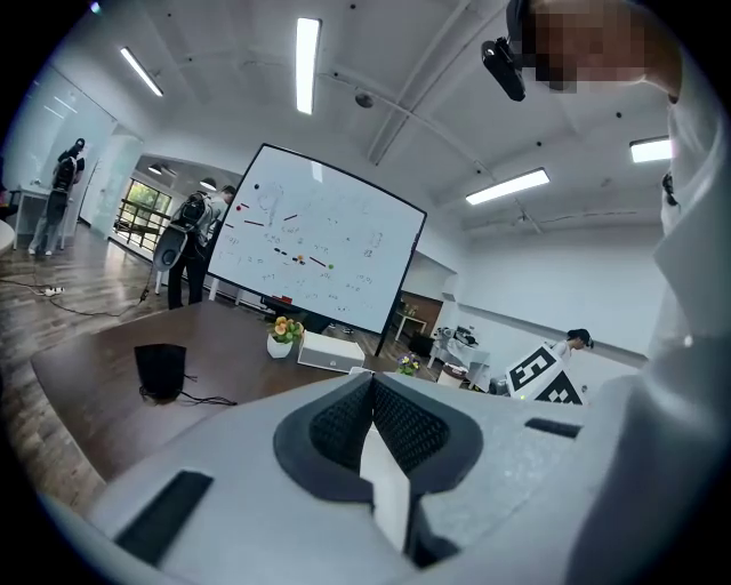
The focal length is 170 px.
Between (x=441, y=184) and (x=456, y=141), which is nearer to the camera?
(x=456, y=141)

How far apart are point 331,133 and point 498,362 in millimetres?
5137

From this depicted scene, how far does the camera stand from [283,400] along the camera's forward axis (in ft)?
0.215

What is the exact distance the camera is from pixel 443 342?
2898 millimetres

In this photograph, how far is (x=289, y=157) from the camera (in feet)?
2.780

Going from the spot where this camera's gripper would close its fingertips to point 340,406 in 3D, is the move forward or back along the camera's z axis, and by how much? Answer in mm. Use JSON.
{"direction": "back", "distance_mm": 39}

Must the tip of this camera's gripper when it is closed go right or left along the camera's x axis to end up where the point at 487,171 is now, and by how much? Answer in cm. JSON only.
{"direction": "right", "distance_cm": 158.0}

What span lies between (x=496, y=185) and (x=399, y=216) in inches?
68.47

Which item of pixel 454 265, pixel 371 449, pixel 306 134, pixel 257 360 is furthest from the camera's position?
pixel 454 265

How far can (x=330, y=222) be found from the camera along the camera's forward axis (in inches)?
37.49

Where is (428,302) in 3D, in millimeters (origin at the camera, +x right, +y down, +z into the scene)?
(1689, 348, 4564)

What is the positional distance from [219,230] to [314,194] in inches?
23.94

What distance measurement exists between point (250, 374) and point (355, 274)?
2.437 ft

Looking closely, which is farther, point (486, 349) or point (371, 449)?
point (486, 349)

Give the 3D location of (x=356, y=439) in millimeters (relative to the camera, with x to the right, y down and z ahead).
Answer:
(-6, 84, 79)

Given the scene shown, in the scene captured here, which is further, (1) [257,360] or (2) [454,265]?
(2) [454,265]

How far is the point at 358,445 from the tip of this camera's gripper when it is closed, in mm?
49

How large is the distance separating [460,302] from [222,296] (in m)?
4.808

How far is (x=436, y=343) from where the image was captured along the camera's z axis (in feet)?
10.130

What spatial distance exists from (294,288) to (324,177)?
2.251 feet

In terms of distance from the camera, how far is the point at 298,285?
94.7cm

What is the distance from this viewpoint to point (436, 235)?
11.676 ft

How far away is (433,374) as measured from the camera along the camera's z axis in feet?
9.684

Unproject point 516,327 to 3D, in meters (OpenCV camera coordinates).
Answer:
(2.513, 0.637, 2.331)

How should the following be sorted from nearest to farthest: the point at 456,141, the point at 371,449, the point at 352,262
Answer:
the point at 371,449 → the point at 352,262 → the point at 456,141

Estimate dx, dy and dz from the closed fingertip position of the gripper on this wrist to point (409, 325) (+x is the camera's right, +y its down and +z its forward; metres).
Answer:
(1.193, 0.959, 4.659)

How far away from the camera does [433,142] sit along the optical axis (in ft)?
6.955
